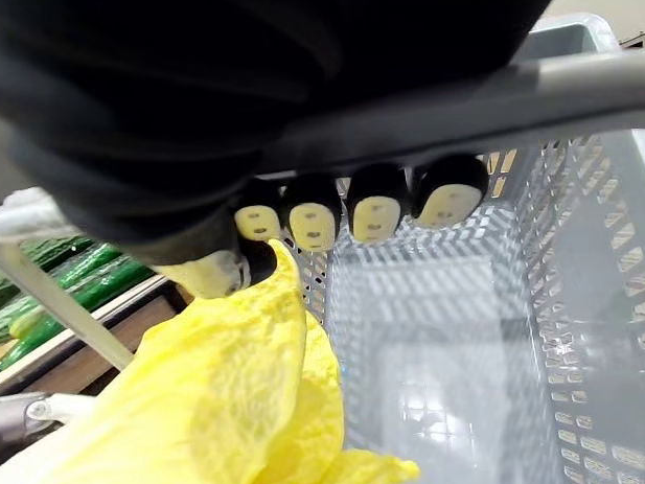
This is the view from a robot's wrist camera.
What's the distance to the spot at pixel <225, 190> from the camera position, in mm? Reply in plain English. The z-distance from the camera to the spot at pixel <225, 190> is 65 mm.
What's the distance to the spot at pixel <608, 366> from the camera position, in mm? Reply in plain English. The z-distance from the camera to the spot at pixel <608, 366> is 190 mm.
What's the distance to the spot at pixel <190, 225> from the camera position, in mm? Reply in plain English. The z-distance from the camera to the spot at pixel <190, 225> is 67 mm.
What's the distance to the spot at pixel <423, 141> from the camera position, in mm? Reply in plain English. The z-distance from the camera to the spot at pixel <423, 141> is 74 mm.
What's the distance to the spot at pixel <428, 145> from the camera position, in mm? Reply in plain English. The z-distance from the camera to the spot at pixel <428, 145> is 75 mm.
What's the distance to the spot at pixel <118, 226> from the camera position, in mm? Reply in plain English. The z-distance from the camera to the spot at pixel <118, 226> is 60 mm.
